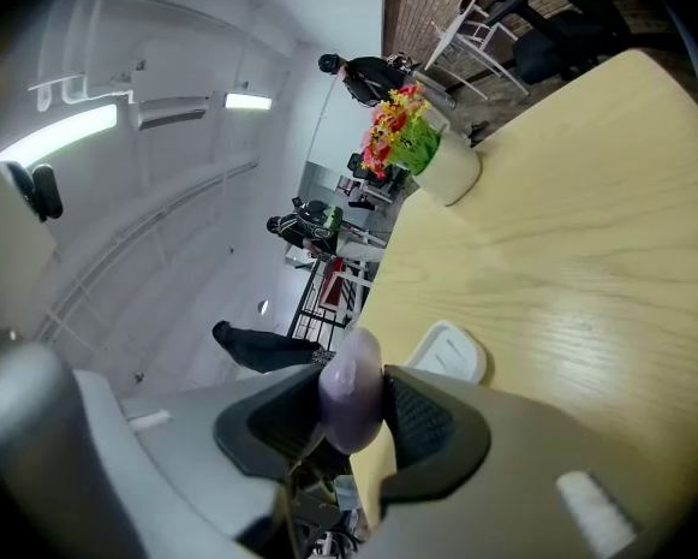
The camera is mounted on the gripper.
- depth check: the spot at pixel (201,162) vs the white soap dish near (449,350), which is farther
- I'd go with the spot at pixel (201,162).
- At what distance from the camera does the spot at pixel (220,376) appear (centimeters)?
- Roughly 503.4 centimeters from the viewpoint.
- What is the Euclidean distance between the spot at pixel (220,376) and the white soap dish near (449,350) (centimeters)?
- Roughly 736.6 centimeters in a straight line.
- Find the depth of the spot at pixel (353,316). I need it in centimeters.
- The camera is 250.4 centimeters from the spot at pixel (353,316).
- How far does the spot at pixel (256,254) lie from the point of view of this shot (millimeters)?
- It's 5089 millimeters away.
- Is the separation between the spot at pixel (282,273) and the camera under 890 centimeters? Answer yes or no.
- yes
